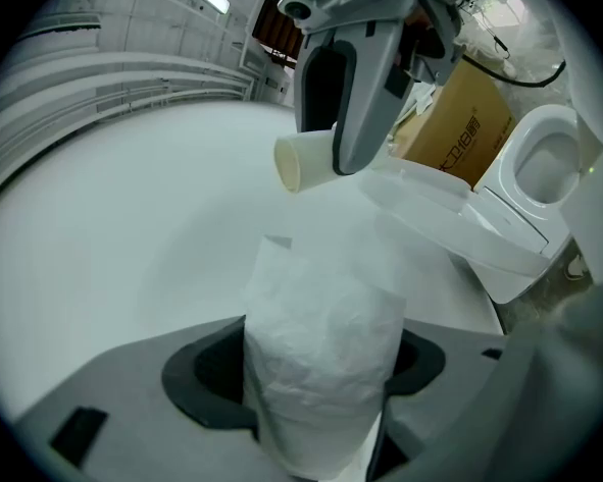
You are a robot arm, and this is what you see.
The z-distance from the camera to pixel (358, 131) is 0.07 m.
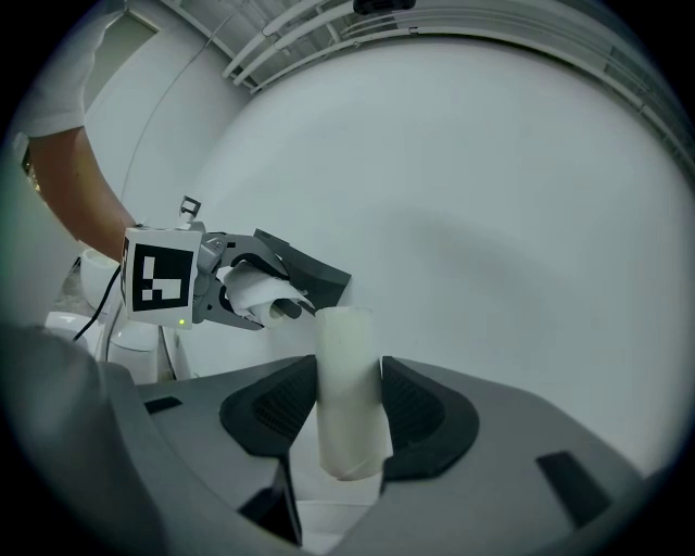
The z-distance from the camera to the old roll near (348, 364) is 0.10 m.
